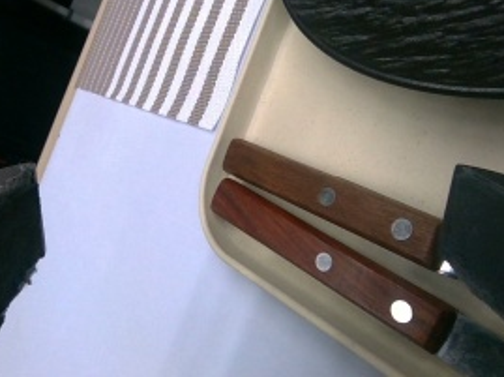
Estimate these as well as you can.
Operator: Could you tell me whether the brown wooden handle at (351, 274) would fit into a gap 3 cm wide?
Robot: yes
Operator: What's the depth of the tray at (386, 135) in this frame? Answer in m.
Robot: Approximately 0.139 m.
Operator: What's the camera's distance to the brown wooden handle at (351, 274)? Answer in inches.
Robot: Maybe 4.8 in.
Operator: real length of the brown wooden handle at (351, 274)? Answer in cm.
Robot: 9.4 cm end to end.
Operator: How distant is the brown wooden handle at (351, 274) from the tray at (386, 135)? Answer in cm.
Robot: roughly 4.9 cm
